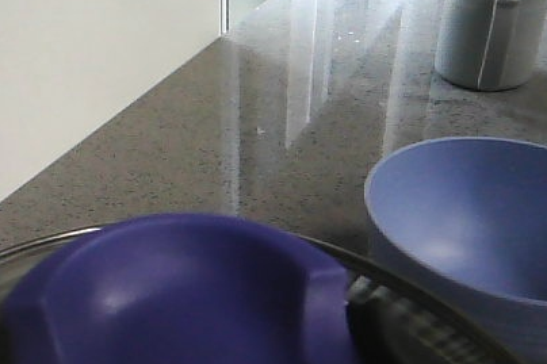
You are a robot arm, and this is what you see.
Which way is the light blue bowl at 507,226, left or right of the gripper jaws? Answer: right
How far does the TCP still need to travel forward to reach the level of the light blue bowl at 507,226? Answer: ~28.0 centimeters
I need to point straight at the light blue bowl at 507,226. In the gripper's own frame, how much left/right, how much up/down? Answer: 20.1 centimeters right, 11.8 centimeters down
